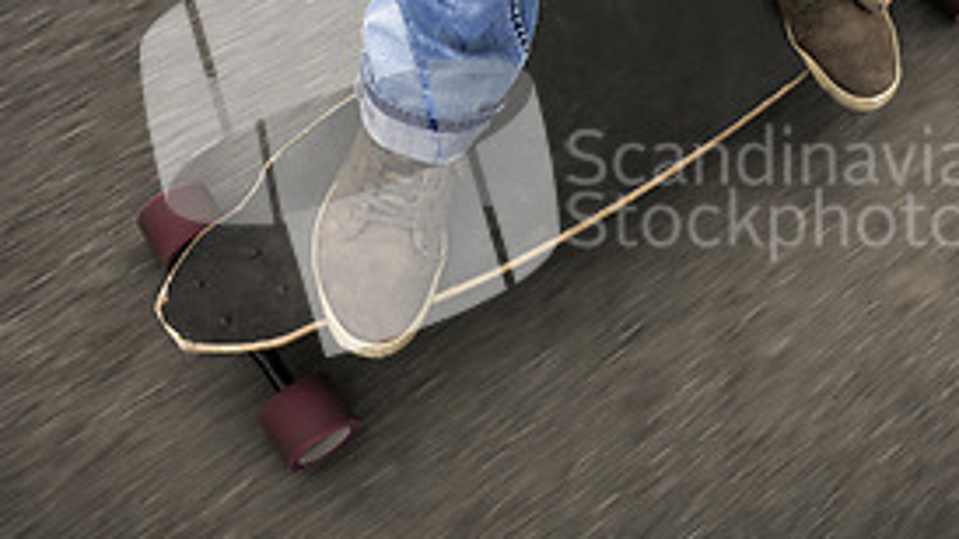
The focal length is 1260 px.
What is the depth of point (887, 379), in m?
1.21
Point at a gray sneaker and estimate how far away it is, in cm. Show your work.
Position in the image: (379, 246)
Endpoints: (365, 355), (390, 152)
Size in the image = sqrt((390 - 365)^2 + (355 - 152)^2) = 205 px
Actual size ≈ 17.0 cm
Distance = focal length * actual size / size in the image = 1260 * 17.0 / 205 = 104.5 cm
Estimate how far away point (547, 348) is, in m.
1.18
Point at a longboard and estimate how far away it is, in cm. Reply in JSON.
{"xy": [565, 117], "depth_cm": 116.8}
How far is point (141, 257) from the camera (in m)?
1.15
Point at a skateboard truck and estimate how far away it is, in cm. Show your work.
Position in the image: (292, 393)
Endpoints: (159, 194), (327, 456)
Size in the image = sqrt((327 - 159)^2 + (456 - 194)^2) = 311 px
Actual size ≈ 26.4 cm
Distance = focal length * actual size / size in the image = 1260 * 26.4 / 311 = 107.0 cm
